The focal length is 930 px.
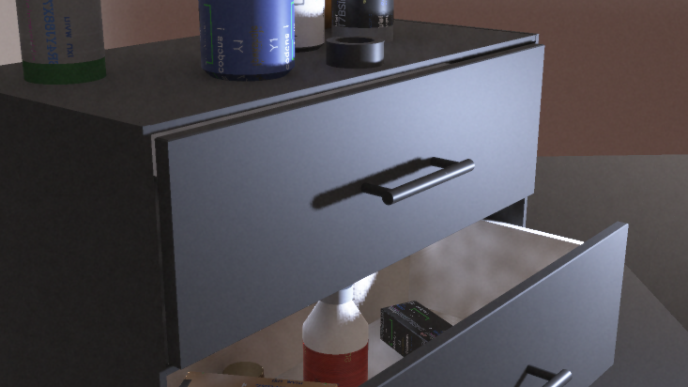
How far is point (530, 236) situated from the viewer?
3.158ft

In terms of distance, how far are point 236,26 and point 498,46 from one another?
297 millimetres

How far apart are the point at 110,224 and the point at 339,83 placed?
7.94 inches

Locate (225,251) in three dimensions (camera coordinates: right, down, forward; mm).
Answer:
(-78, 38, 613)

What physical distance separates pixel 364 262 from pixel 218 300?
16.2cm

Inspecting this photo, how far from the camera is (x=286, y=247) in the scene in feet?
2.171

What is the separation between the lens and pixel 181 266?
0.584m

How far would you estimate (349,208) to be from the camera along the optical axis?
712 millimetres

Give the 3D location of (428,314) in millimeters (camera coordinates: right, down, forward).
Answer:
(89, 126, 972)

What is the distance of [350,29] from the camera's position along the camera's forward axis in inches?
33.62

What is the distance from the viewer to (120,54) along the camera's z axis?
0.796 metres

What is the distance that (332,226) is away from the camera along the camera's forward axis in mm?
700

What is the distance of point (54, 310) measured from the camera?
66.6cm

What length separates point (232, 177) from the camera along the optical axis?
0.604 m

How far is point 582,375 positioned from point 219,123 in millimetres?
476

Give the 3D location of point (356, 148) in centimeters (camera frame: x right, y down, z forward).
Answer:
(0.9, -3.4, 70.3)
